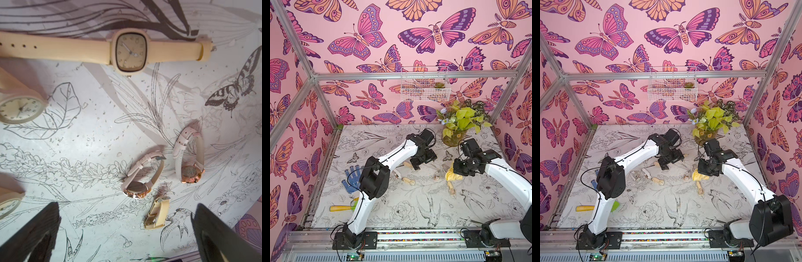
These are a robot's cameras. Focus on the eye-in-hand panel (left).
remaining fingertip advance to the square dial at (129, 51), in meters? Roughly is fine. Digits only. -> 0.08
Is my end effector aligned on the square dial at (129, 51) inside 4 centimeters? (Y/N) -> N
